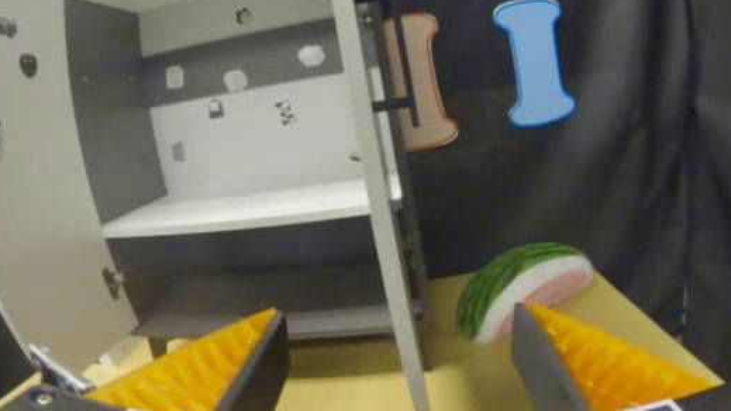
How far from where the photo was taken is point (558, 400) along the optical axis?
10.5cm

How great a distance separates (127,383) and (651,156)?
1157mm

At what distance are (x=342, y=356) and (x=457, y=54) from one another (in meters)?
0.740

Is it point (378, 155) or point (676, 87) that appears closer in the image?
point (378, 155)

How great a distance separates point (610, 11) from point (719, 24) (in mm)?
292

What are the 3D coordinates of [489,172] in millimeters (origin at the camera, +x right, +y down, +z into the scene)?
(279, -80, 988)

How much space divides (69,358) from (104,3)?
2.388 feet

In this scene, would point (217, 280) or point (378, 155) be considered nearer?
point (378, 155)

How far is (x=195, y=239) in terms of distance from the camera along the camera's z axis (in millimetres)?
1039

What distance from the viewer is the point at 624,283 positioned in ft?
3.513

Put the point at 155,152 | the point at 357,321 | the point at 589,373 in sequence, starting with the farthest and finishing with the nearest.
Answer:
the point at 155,152, the point at 357,321, the point at 589,373

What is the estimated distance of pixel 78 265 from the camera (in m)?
0.618

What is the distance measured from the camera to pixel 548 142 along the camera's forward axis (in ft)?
3.127

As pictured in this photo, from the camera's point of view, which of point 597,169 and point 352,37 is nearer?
point 352,37

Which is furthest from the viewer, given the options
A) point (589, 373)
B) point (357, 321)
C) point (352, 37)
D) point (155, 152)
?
point (155, 152)

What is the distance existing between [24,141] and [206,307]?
0.507 meters

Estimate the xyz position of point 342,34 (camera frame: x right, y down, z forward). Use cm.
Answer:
(-1.9, -14.9, 32.6)

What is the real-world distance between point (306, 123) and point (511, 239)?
1.883 ft

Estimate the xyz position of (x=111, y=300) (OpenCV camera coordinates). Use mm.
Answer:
(-444, 209, 696)

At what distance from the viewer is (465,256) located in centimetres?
107.4

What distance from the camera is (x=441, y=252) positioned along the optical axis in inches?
42.27

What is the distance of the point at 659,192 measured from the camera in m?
0.974

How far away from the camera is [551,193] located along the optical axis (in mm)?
995
